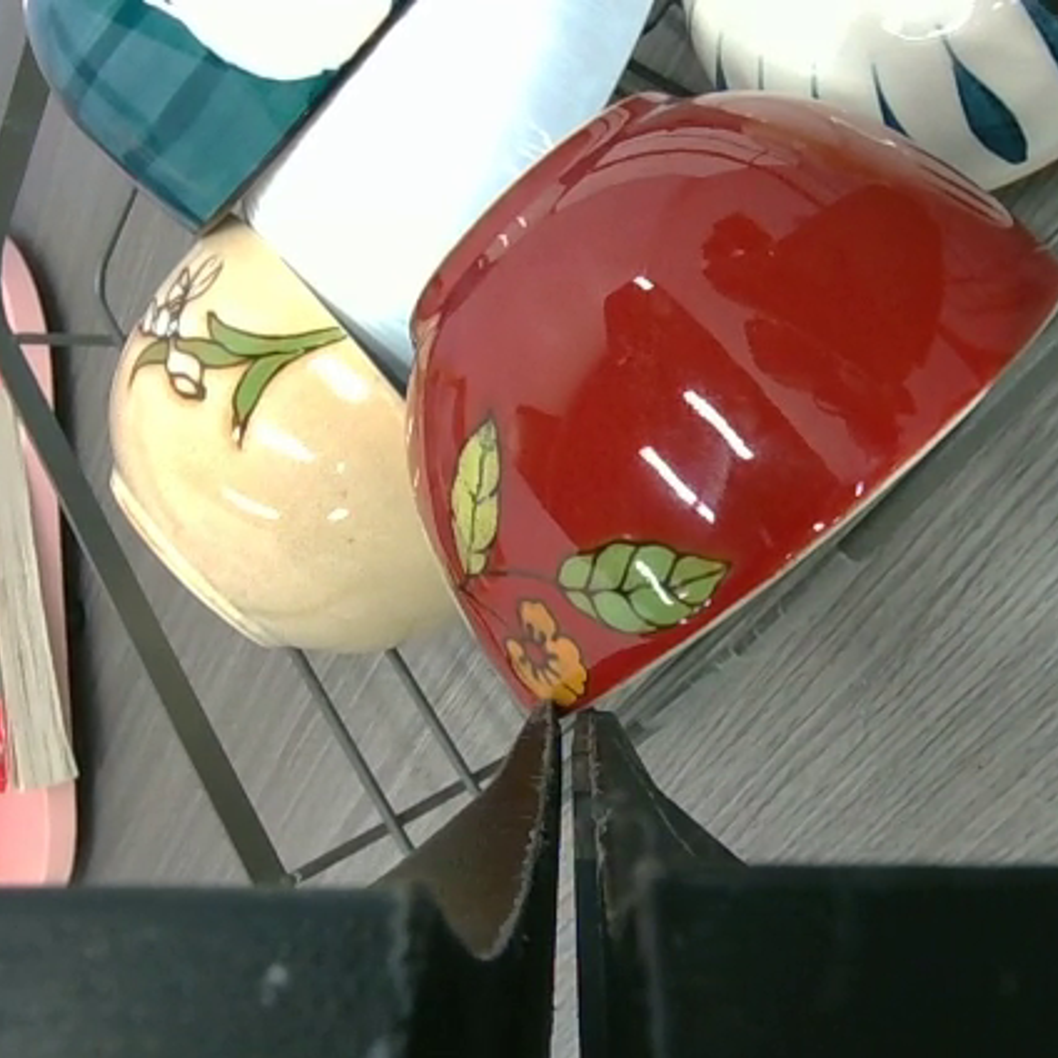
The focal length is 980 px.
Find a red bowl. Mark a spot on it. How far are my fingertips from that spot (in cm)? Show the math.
Where the fingertips would meet: pixel (576, 724), depth ≈ 14.9 cm
Red bowl: pixel (722, 375), depth ≈ 12.3 cm
Forward = object depth - fingertip depth = 12.3 - 14.9 = -2.6 cm
Right of the fingertips ≈ 1.9 cm
Down from the fingertips ≈ -4.7 cm
Distance = √(forward² + right² + down²) = √((-2.6)² + 1.9² + (-4.7)²) = 5.7 cm
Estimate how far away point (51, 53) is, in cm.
18.8
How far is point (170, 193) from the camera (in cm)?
20.0
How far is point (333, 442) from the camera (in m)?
0.195
